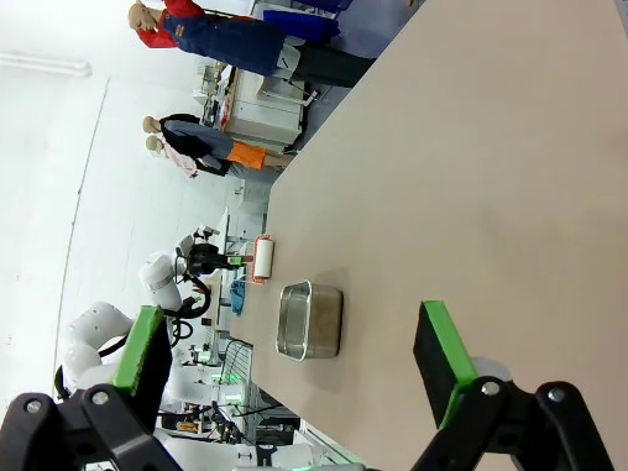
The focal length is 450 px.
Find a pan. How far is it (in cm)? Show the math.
Pixel: (310, 322)
Opposite edges: (307, 359), (313, 283)
Size in the image = √((313 - 307)² + (359 - 283)²) = 76 px
Actual size ≈ 11.5 cm
Depth = focal length · actual size / size in the image = 450 · 11.5 / 76 = 68.1 cm
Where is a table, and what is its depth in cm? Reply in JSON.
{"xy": [486, 137], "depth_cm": 40.5}
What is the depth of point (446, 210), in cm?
45.2
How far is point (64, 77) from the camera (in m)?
4.380
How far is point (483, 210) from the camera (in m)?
0.393
